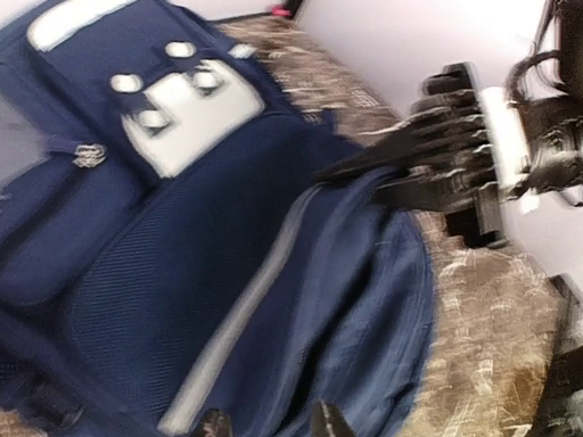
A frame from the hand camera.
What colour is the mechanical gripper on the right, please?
Mostly black.
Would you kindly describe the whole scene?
A navy bag with a pale strip and a light panel on its front lies on a brown, mottled surface. A black mechanical gripper reaches in from the right and touches the bag's fabric. The background is pale, and the picture is somewhat blurry.
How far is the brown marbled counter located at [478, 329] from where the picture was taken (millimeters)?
431 millimeters.
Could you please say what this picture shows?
A black robotic gripper is at the edge of a navy blue bag that lies on a brown mottled surface.
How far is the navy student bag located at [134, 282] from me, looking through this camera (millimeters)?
212 millimeters.
